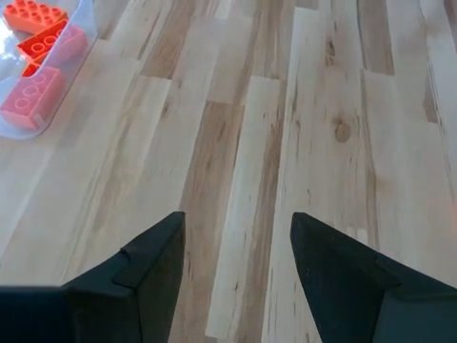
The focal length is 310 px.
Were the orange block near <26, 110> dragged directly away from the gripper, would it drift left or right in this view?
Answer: Left.
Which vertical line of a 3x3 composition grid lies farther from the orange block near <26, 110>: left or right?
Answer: Right.
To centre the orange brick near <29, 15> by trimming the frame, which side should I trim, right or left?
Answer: Right.
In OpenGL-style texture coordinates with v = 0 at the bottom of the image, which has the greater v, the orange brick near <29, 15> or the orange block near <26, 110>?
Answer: The orange brick.
